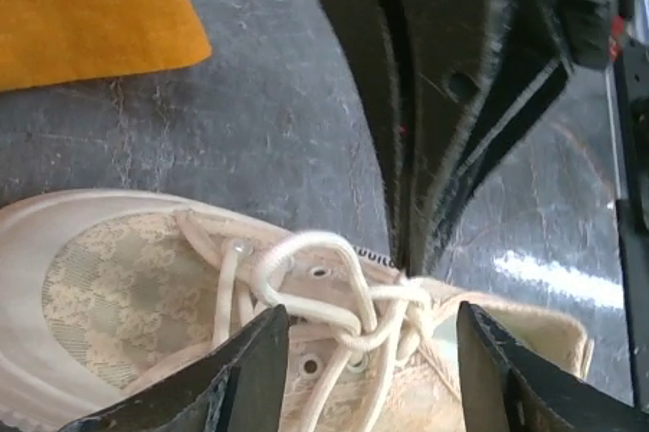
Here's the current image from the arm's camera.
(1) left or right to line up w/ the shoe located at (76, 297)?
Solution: left
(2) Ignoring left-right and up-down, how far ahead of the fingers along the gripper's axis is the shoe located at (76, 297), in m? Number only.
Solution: 0.024
